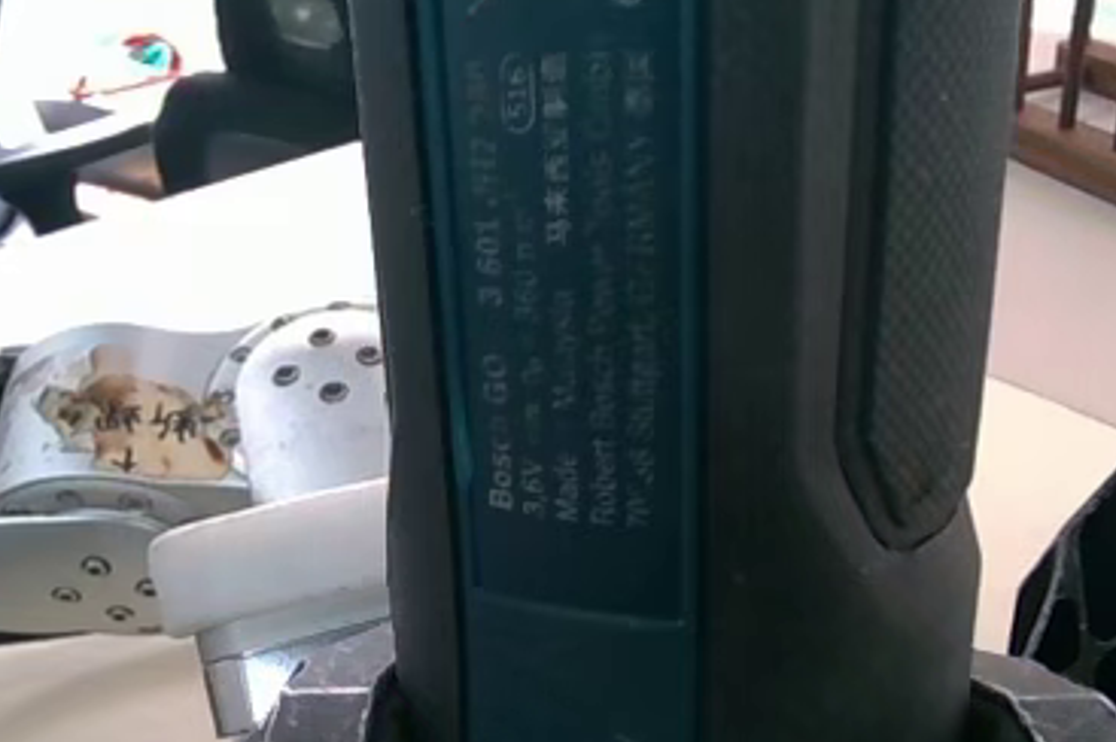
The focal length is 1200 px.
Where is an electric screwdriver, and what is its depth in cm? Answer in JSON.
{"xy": [685, 53], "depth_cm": 5.7}
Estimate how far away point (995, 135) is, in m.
0.064
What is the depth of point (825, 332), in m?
0.061
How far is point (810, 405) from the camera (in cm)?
6.2
